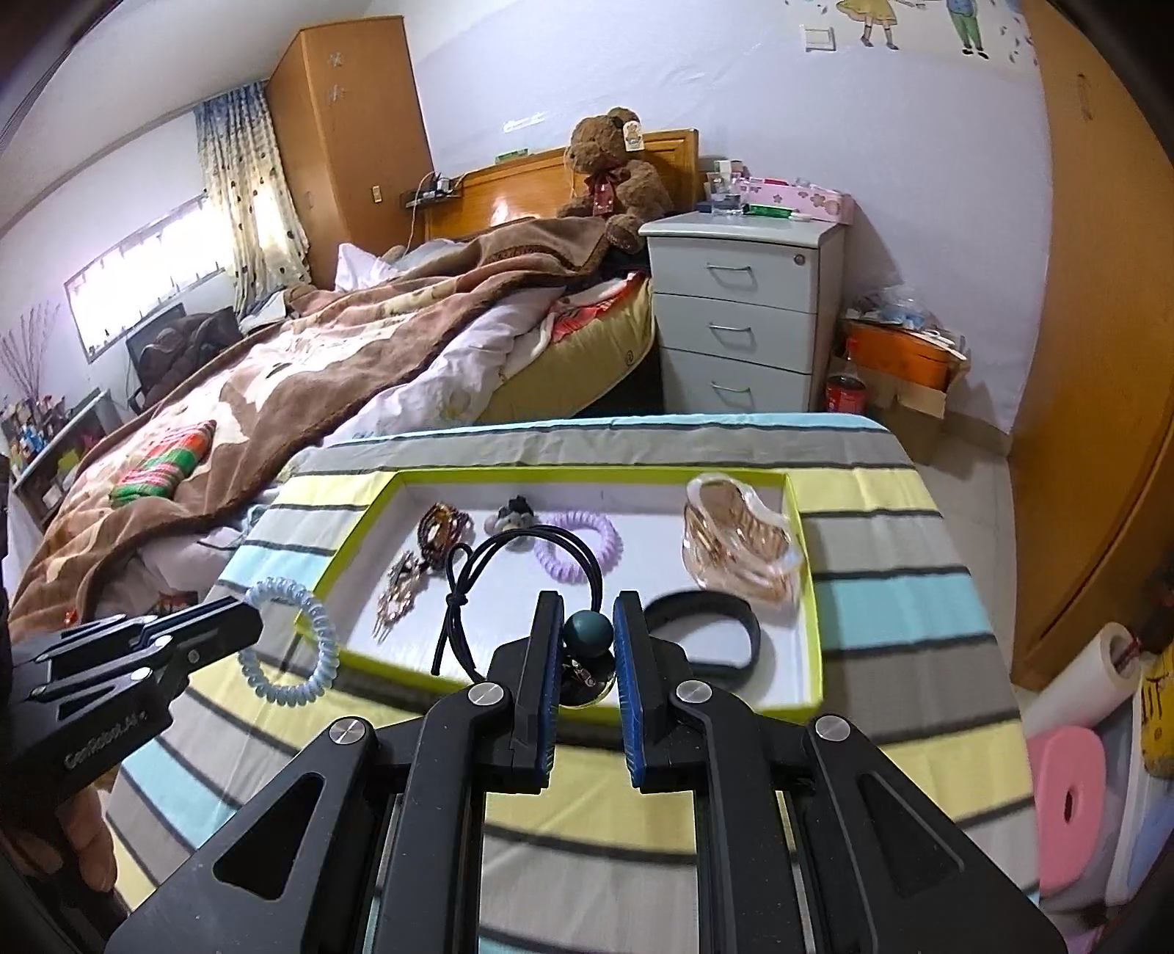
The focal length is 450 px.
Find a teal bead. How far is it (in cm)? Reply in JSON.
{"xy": [588, 634], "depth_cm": 10.9}
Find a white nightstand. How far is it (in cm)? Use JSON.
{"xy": [743, 289], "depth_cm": 83.1}
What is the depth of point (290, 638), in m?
0.25
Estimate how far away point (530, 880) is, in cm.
13.6
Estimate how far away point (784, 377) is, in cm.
89.7
